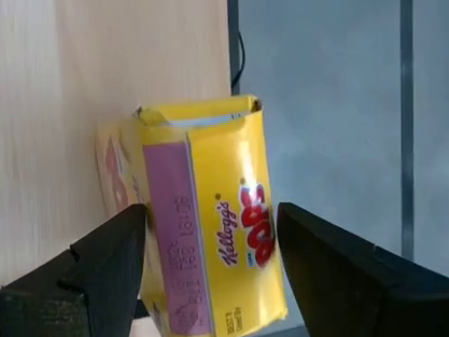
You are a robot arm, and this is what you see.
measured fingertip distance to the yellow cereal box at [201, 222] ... 0.5 in
